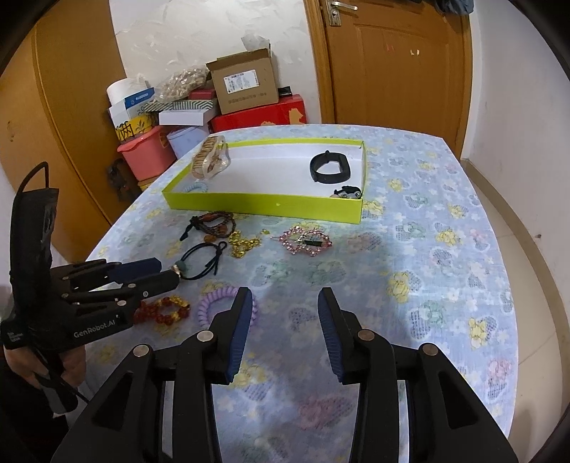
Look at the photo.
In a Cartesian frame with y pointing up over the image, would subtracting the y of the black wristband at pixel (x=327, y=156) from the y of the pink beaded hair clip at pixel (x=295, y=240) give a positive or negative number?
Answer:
Negative.
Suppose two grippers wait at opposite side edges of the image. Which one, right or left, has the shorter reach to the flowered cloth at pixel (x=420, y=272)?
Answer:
Right.
